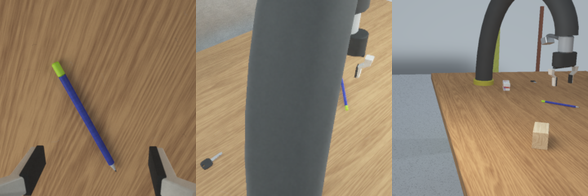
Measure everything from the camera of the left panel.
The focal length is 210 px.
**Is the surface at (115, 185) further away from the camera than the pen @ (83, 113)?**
Yes

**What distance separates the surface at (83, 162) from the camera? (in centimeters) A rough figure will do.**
24 cm

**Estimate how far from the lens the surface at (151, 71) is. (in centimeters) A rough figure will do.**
20 cm

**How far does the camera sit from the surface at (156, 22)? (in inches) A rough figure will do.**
7 in

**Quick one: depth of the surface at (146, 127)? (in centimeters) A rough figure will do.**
22 cm

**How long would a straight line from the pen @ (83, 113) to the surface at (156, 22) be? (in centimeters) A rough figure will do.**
11 cm

